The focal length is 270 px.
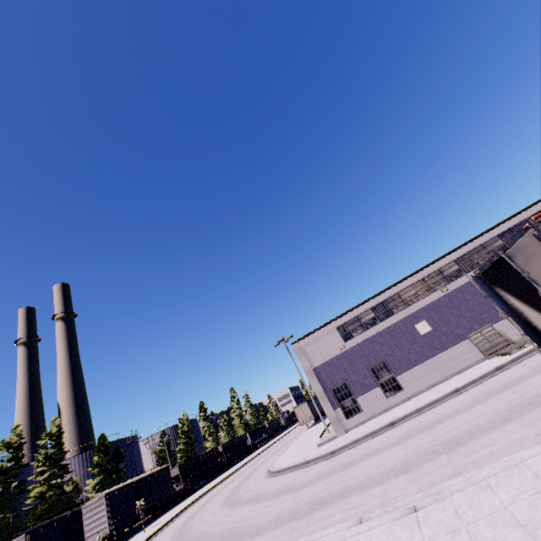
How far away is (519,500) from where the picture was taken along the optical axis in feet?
15.5

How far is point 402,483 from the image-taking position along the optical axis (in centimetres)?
844

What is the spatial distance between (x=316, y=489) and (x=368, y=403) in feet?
33.2

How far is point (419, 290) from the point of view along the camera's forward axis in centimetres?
2259

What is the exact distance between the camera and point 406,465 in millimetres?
9633

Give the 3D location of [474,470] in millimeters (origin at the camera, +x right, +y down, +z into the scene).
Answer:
(4805, 4706, 6367)

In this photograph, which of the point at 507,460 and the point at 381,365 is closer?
the point at 507,460

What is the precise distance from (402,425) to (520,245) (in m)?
14.4

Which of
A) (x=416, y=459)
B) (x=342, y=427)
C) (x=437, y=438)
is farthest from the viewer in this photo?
(x=342, y=427)

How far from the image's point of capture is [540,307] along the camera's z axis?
5.90 meters

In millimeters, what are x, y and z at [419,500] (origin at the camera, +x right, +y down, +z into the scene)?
(3531, 5452, 6402)

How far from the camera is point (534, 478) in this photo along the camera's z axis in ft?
16.7

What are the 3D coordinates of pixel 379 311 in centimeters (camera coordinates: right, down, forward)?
(925, 349, 2305)

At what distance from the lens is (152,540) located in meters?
22.1

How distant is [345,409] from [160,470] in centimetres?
3063

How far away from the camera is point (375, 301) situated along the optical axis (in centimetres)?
2328

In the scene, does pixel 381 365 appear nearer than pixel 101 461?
Yes

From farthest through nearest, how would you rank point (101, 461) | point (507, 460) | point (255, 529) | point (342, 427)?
point (101, 461) > point (342, 427) > point (255, 529) > point (507, 460)

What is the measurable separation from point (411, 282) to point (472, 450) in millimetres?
16506

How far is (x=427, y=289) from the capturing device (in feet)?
73.6

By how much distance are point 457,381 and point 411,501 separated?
1409 centimetres

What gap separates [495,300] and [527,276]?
686 mm

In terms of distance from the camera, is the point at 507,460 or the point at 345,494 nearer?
the point at 507,460
